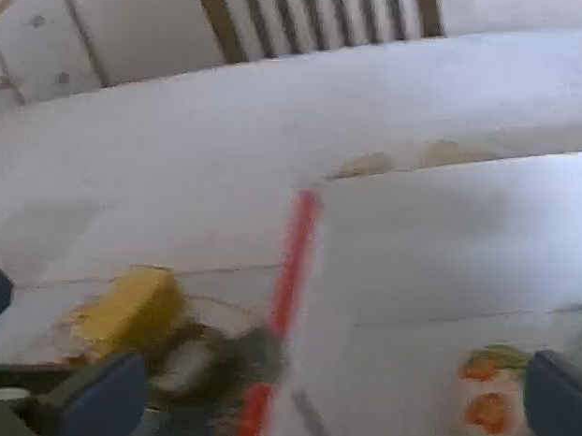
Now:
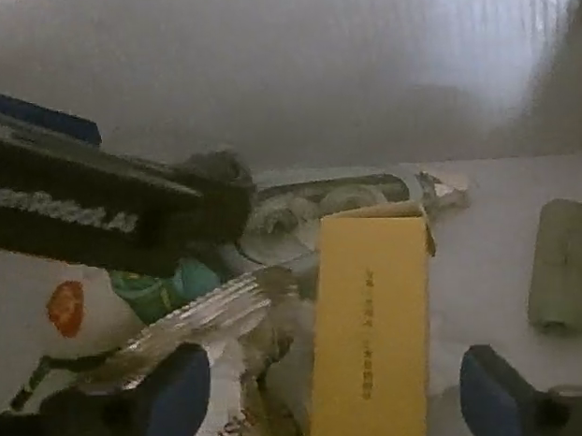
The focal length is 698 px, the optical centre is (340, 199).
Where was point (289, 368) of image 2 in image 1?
out of view
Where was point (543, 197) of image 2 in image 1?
out of view
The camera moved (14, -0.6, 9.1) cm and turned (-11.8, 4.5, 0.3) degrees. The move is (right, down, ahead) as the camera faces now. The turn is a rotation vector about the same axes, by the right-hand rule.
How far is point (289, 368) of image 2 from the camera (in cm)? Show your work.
Match in image 1: out of view, so can't triangulate
Depth by eye: about 21.1 cm
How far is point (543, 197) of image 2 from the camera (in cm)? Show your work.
Match in image 1: out of view, so can't triangulate
Depth by eye: about 27.0 cm
